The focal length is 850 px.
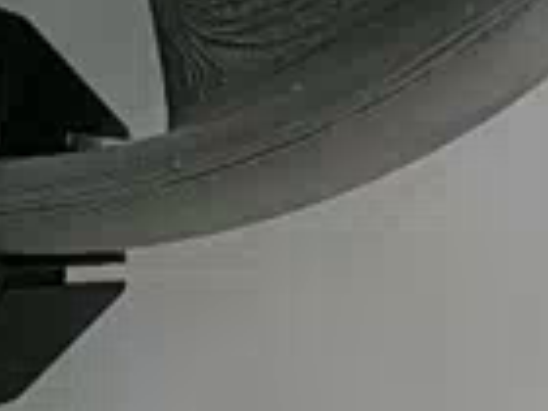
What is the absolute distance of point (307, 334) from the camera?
261 mm

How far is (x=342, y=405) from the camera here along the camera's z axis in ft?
0.847

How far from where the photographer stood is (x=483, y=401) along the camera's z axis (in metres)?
0.244

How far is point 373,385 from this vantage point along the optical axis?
0.255 m

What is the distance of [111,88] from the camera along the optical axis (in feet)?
0.913

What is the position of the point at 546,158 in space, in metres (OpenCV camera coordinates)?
(0.078, -0.014, 0.235)

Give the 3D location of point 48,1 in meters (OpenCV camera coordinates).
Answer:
(-0.068, -0.063, 0.284)

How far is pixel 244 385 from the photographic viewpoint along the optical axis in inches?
10.56

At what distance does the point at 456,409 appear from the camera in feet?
0.809

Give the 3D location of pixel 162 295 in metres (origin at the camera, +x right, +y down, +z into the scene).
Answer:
(-0.033, 0.028, 0.276)

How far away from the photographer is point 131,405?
0.921 ft

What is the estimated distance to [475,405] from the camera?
24.4 centimetres
